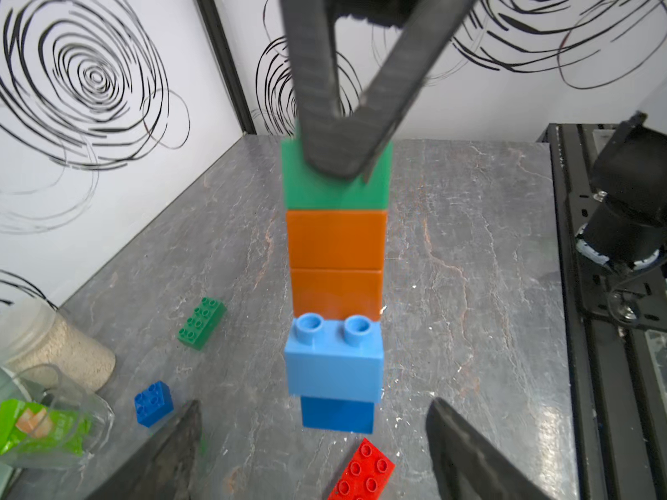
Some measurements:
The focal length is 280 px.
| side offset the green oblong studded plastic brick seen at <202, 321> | 14.8 centimeters to the left |
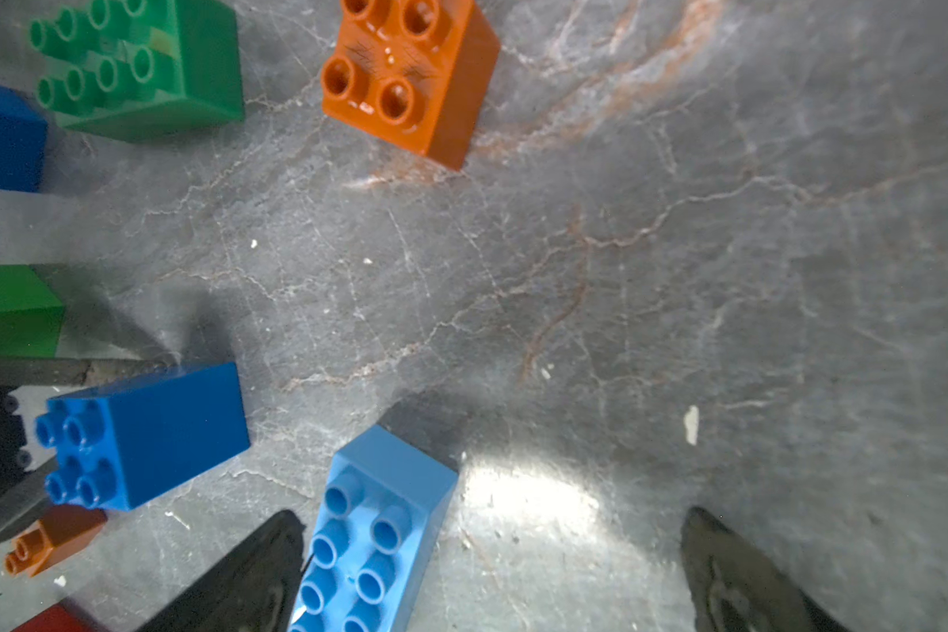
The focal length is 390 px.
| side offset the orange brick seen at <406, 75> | 2.1 centimeters to the left |
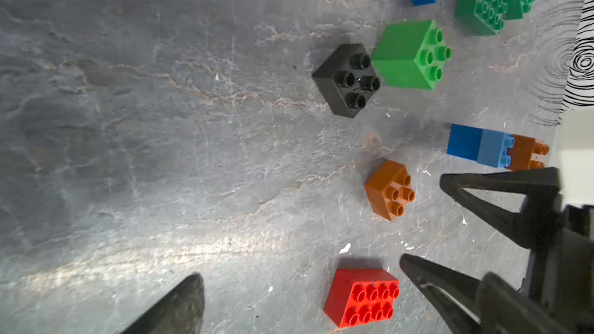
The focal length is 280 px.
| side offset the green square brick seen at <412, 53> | 4.8 centimeters to the right |
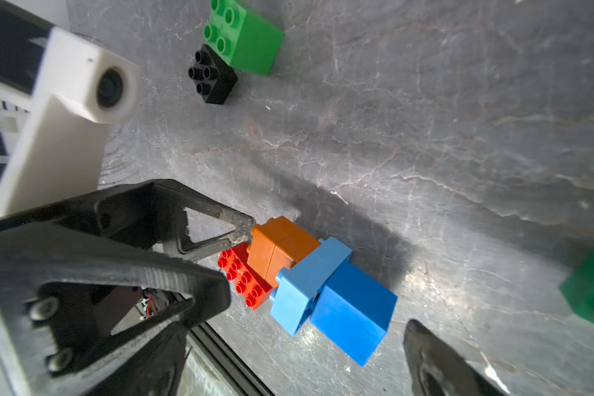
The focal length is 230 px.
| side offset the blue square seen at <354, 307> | 3.2 centimeters to the right |
